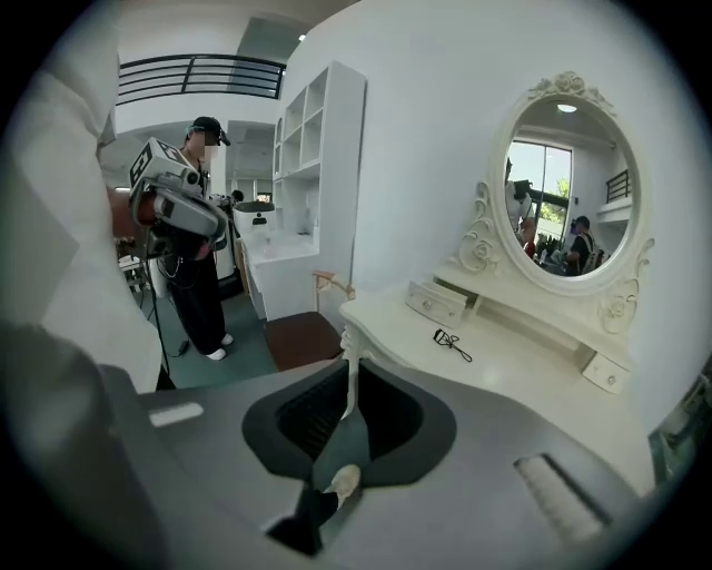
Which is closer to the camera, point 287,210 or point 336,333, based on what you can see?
point 336,333

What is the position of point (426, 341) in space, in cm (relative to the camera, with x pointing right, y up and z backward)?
(18.5, -15.2, -40.3)

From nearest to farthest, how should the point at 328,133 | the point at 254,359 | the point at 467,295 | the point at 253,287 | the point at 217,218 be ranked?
the point at 217,218
the point at 467,295
the point at 328,133
the point at 254,359
the point at 253,287

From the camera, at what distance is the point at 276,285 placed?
90.8cm

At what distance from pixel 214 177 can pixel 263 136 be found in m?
1.675

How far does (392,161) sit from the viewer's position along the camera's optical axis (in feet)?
2.592

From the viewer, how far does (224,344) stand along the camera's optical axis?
1.181m

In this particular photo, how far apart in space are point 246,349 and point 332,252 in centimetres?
106.7

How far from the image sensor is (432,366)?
0.330 m

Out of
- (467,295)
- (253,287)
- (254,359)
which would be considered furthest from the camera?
(253,287)

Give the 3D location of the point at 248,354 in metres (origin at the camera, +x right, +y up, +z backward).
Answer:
(-0.856, -0.579, -1.158)

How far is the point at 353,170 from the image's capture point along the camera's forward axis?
0.951 meters

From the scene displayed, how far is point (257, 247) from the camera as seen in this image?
103.2 cm

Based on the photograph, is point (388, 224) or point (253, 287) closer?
point (388, 224)

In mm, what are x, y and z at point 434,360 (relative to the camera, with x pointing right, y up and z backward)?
(183, -179, -347)

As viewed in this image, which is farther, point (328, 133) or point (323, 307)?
point (323, 307)

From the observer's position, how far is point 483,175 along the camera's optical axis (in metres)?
0.496

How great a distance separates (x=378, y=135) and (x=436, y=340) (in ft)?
3.595

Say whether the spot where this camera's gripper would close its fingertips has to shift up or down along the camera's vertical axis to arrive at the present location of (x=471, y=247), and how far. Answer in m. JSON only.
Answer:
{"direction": "up", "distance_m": 0.184}

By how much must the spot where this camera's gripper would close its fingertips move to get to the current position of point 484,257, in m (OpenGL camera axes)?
(0.474, 0.143, -0.412)

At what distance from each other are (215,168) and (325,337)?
282.8 centimetres

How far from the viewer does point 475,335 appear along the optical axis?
0.423 meters

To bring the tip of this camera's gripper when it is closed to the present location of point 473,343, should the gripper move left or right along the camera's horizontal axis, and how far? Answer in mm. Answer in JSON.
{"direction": "right", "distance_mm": 334}

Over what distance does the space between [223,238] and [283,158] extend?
115.7 centimetres

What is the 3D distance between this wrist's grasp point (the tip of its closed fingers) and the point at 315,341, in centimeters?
83.4

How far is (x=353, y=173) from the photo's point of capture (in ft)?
3.141

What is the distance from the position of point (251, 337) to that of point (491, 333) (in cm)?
164.6
